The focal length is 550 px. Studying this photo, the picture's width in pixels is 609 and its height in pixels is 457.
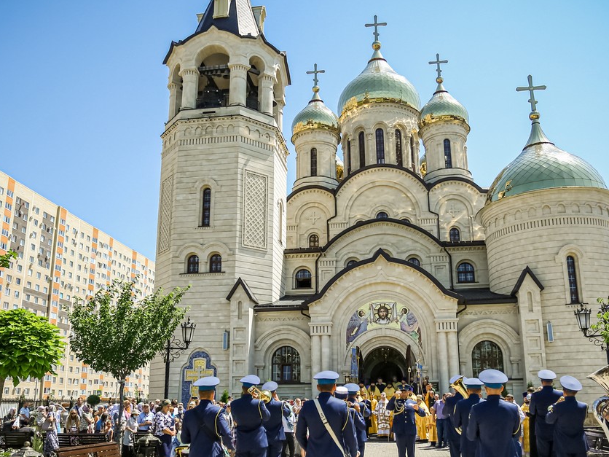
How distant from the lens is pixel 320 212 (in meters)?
32.6

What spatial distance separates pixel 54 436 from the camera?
13.0 metres

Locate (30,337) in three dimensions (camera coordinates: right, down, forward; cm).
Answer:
(-409, 164, 830)

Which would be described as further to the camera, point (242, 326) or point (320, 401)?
point (242, 326)

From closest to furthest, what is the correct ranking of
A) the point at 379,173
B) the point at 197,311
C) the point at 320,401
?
the point at 320,401 < the point at 197,311 < the point at 379,173

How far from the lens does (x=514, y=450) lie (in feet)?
19.1

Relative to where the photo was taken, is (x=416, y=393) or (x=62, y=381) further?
(x=62, y=381)

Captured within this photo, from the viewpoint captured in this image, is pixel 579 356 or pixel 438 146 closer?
pixel 579 356

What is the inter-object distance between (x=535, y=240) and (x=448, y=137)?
11.0 metres

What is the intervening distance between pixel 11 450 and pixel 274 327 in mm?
12059

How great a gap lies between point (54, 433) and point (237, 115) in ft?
56.7

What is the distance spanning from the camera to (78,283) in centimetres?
6684

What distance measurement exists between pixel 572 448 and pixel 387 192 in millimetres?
24872

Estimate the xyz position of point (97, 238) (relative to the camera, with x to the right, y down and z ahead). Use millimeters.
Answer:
(-26220, 1435, 71229)

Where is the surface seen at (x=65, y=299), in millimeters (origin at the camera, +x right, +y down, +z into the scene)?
(-27423, 8226, 63856)

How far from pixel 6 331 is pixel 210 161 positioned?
1906 centimetres

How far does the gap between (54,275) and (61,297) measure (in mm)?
2785

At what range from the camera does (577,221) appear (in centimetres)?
2433

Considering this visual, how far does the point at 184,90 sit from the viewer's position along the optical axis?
28.3 metres

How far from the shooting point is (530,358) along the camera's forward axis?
22592 mm

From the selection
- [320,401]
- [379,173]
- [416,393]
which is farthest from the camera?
[379,173]

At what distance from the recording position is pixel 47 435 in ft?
44.3

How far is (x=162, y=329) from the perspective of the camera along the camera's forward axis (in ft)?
62.5
